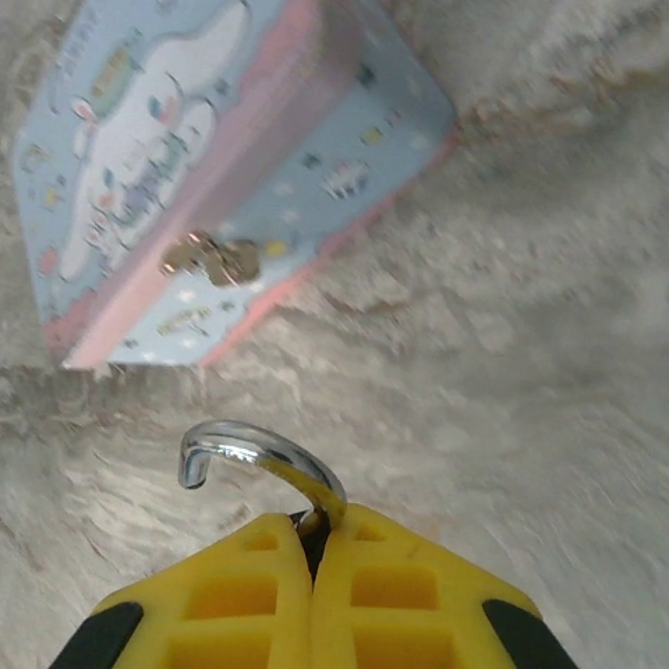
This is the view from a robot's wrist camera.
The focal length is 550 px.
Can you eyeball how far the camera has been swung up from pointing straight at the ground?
39°
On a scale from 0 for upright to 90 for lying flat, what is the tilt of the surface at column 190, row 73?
89°
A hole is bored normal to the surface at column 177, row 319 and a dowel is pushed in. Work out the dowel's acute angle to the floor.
3°
